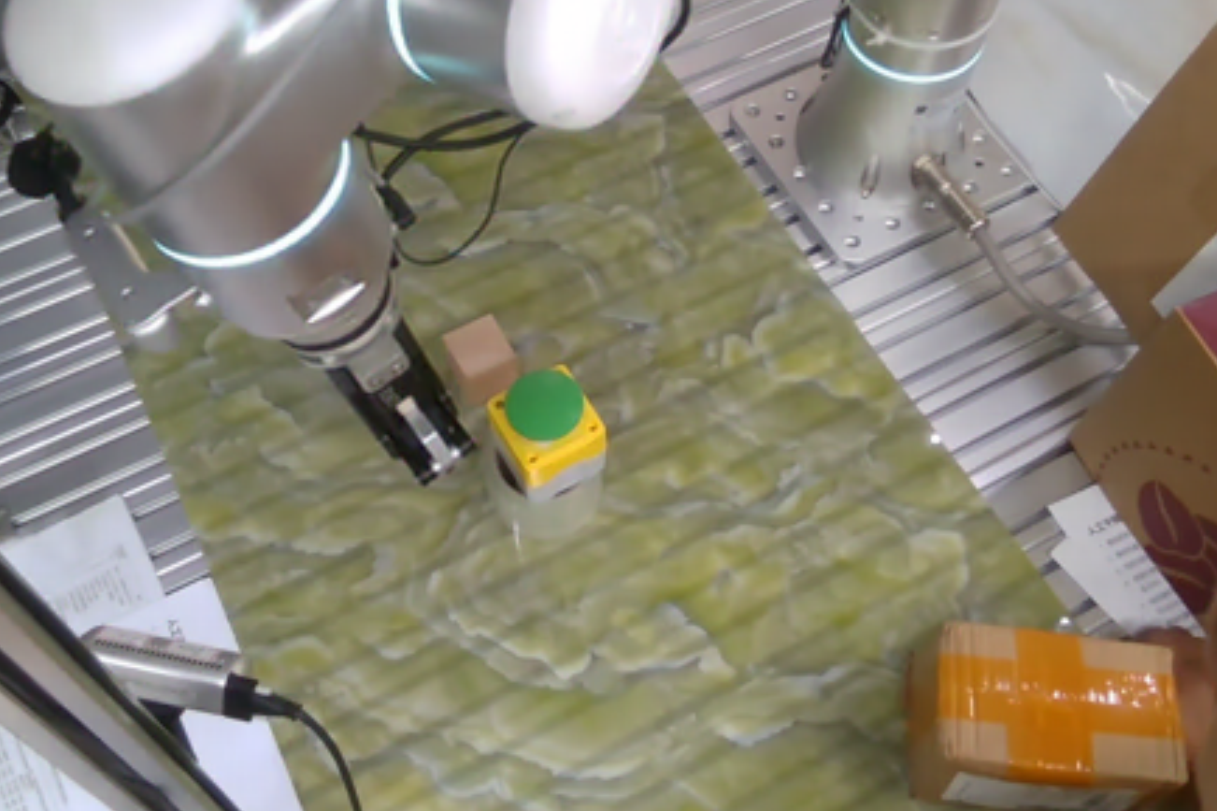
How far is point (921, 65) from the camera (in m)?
1.10
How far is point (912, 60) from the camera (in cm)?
109.4
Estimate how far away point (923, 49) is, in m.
1.08
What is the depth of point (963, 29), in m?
1.07
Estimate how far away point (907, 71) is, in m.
1.11
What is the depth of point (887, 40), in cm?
108.8
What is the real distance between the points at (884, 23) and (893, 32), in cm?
1.0
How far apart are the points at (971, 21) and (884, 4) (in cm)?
7.3
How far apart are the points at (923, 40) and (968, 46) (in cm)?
4.7
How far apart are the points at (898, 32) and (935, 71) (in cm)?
5.5
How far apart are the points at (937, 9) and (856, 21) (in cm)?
8.4
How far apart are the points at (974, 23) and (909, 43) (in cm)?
5.4
